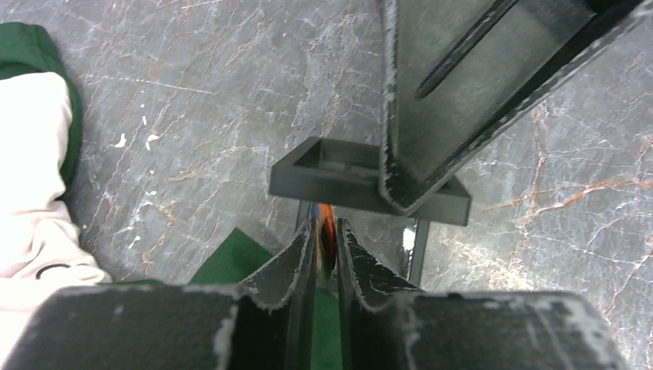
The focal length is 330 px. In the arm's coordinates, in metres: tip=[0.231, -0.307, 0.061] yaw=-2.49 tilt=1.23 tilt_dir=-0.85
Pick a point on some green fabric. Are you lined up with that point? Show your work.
Green fabric: at (28, 49)
Going straight down, the gripper lands at: (327, 227)
Offset right in the image ≈ -0.241 m
Offset up in the image ≈ 0.154 m
Image right, in the arm's axes = (cos(yaw), sin(yaw)) = (cos(-2.49), sin(-2.49)) = (-0.795, -0.606)
Image up, in the arm's axes = (-sin(yaw), cos(yaw)) = (0.606, -0.795)
Move = offset right * image right + offset up * image up = -0.241 * (-0.795, -0.606) + 0.154 * (0.606, -0.795) = (0.285, 0.024) m
Target = tip + move = (0.231, -0.307) + (0.285, 0.024) = (0.516, -0.283) m
Length of the move = sqrt(0.285^2 + 0.024^2) = 0.286 m
Lined up (within 0.02 m)? 0.286 >= 0.02, so no
